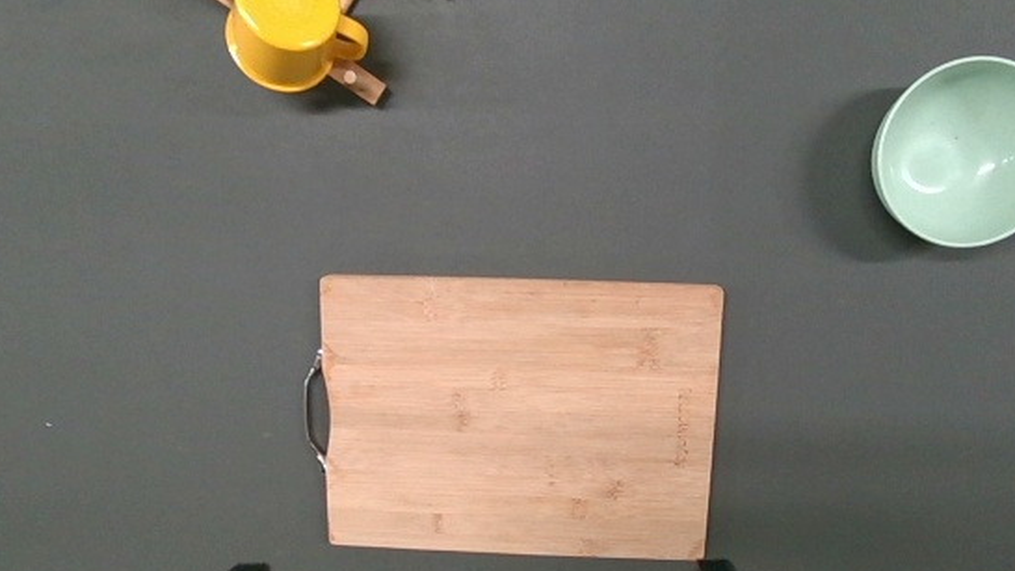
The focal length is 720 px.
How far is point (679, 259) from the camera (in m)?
0.592
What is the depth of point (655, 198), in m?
0.584
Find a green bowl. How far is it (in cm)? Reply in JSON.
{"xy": [969, 149], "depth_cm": 55.6}
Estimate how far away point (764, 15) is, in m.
0.556
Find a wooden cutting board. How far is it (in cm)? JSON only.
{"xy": [512, 415], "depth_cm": 61.1}
